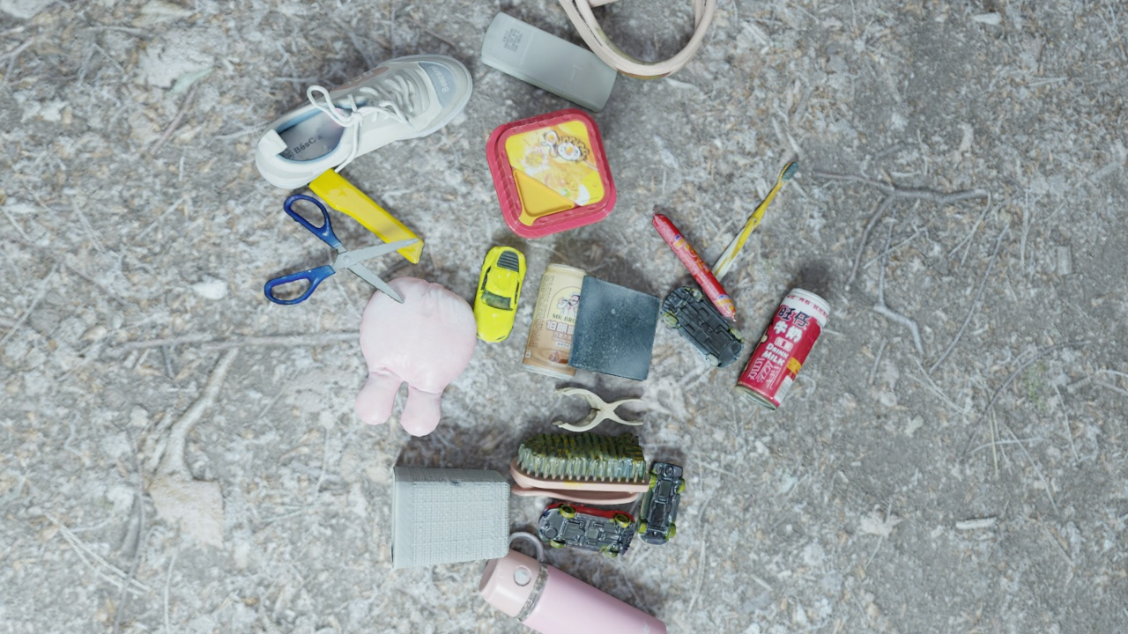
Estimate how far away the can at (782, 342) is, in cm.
90.8
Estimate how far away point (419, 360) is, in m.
0.809
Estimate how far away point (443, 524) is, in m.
0.778
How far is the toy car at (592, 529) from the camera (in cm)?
86.9
